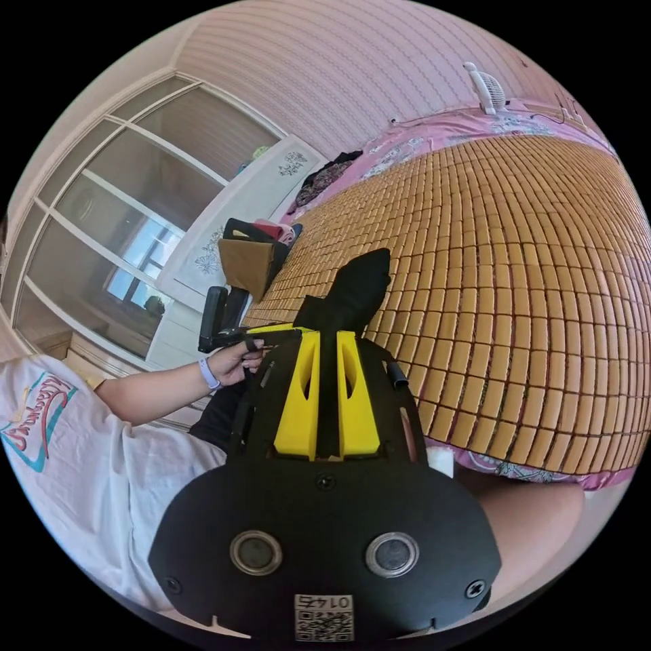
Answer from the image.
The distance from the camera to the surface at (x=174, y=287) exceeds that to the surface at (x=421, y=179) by 57.5 cm.
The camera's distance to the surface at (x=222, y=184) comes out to 105.1 cm.
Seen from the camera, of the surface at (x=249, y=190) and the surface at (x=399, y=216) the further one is the surface at (x=249, y=190).
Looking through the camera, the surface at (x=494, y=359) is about 15.6 cm away.
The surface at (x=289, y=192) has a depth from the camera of 127.4 cm.
